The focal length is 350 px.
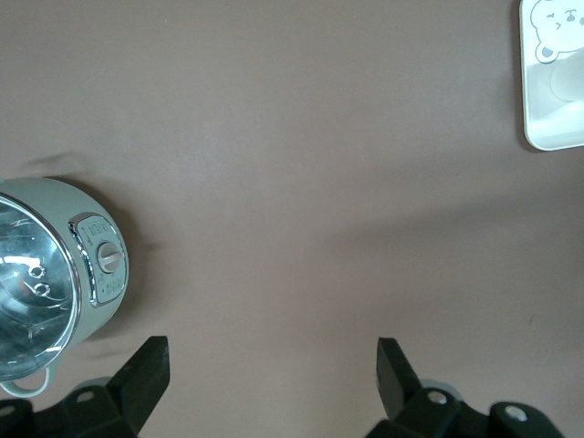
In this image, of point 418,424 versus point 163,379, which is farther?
point 163,379

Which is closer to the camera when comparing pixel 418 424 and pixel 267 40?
pixel 418 424

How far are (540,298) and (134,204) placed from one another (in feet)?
2.074

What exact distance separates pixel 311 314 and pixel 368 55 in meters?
0.386

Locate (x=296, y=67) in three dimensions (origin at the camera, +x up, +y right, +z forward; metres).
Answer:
(0.216, 0.002, 0.489)

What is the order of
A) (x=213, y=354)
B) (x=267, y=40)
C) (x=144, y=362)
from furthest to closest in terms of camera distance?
(x=213, y=354) → (x=267, y=40) → (x=144, y=362)

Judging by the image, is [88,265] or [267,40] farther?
[267,40]

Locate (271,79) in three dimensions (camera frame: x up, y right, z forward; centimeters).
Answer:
(20.0, -3.3, 49.3)

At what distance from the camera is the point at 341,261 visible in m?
0.534

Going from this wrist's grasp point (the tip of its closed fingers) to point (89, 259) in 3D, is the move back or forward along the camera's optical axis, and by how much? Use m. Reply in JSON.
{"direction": "forward", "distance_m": 0.259}

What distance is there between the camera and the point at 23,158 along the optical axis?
520mm

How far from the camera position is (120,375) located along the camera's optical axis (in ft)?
0.393

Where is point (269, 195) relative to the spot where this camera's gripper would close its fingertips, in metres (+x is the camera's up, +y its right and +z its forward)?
(0.102, -0.027, 0.356)

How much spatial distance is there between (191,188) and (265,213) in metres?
0.115

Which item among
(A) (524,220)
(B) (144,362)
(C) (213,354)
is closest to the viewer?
(B) (144,362)

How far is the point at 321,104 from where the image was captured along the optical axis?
49.7 centimetres

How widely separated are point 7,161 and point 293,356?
52.4 centimetres

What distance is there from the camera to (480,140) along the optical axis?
49.9cm

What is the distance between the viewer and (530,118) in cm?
48.8

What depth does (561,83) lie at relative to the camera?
0.481 m

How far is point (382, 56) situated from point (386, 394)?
1.530 ft

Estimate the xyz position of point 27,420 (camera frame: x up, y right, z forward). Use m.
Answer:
(-0.057, -0.077, 0.102)

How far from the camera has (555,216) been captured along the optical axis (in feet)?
1.687

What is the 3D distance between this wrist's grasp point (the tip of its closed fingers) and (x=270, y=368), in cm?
43.9

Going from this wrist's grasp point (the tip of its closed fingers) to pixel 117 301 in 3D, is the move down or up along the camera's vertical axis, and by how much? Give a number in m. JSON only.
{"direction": "down", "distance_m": 0.048}

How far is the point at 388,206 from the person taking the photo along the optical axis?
51.8 cm

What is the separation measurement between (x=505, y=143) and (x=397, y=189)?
6.44 inches
